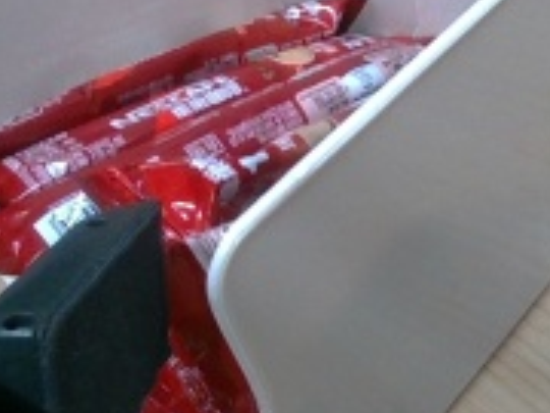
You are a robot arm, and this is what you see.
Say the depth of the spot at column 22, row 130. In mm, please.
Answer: 185 mm
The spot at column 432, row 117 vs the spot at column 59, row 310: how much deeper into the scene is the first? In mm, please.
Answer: 40 mm
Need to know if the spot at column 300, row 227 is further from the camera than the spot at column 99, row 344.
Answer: yes
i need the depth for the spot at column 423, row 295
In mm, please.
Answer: 137 mm
